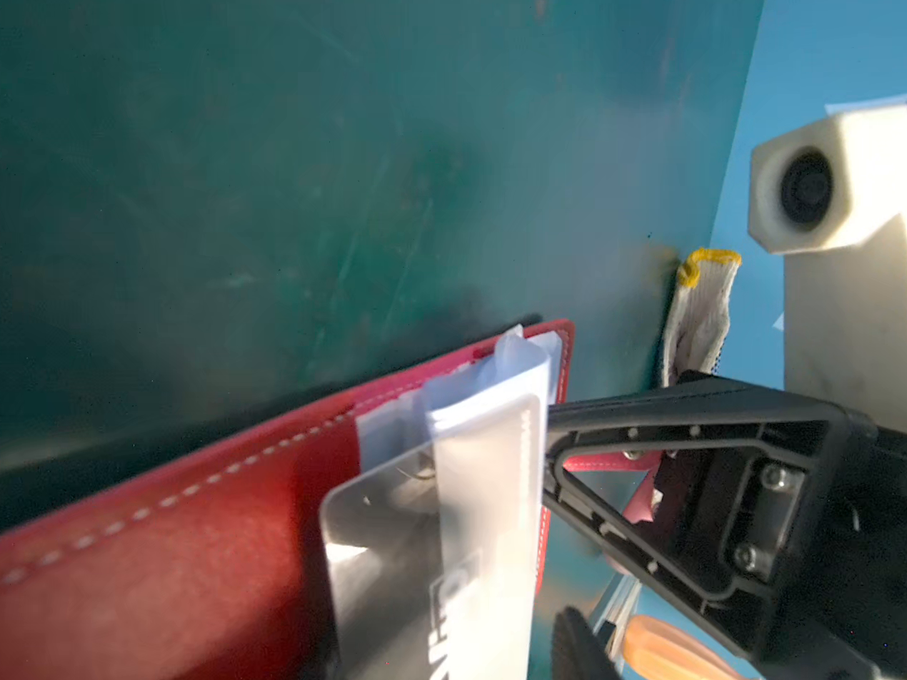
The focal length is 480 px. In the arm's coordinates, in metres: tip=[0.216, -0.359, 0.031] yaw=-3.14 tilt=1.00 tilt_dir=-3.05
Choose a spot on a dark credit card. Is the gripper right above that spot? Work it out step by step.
Dark credit card: at (388, 557)
Where the gripper would land: (422, 596)
Gap right in the image ≈ -0.006 m
Gap up in the image ≈ 0.014 m
Image right, in the arm's axes = (cos(yaw), sin(yaw)) = (cos(-3.14), sin(-3.14)) = (-1.000, -0.002)
Image up, in the arm's axes = (-sin(yaw), cos(yaw)) = (0.002, -1.000)
Move = gap right × image right + gap up × image up = -0.006 × (-1.000, -0.002) + 0.014 × (0.002, -1.000) = (0.006, -0.014) m
Target = tip + move = (0.216, -0.359) + (0.006, -0.014) = (0.222, -0.373) m
Distance to move = √(0.006² + (-0.014)²) = 0.015 m
Lined up (within 0.02 m)? 0.015 < 0.02, so yes
